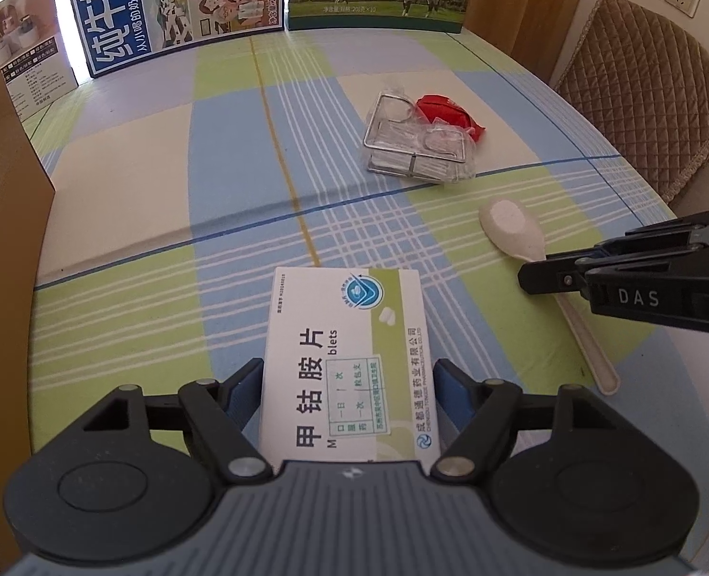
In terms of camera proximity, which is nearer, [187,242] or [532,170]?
[187,242]

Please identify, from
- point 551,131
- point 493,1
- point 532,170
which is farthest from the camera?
point 493,1

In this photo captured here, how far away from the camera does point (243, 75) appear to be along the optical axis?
0.313 m

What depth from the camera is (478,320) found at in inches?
7.42

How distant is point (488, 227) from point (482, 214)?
1.2 cm

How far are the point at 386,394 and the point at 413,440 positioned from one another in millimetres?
21

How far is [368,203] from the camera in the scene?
0.228 m

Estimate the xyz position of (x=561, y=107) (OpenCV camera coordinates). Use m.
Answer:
(0.260, -0.223, 0.347)

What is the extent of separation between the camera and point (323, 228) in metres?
0.214

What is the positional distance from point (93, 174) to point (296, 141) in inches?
6.88

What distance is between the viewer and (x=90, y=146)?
244 mm

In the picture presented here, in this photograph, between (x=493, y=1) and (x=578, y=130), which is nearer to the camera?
(x=578, y=130)

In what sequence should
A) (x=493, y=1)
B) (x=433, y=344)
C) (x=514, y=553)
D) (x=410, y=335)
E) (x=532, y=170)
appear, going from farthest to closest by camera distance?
(x=493, y=1)
(x=532, y=170)
(x=433, y=344)
(x=410, y=335)
(x=514, y=553)

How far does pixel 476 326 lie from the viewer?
0.611ft

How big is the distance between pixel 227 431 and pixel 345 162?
8.44 inches

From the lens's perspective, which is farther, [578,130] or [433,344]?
[578,130]

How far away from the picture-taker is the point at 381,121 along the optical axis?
23.5cm

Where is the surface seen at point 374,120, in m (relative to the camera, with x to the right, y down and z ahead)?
(0.015, -0.119, 0.235)

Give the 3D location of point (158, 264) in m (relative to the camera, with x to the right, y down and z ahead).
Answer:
(-0.118, -0.013, 0.191)

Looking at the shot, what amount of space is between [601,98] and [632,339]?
2.420 ft

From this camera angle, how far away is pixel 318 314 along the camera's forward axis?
15.0cm

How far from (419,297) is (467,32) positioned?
0.544 m

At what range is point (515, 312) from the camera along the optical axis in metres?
0.193
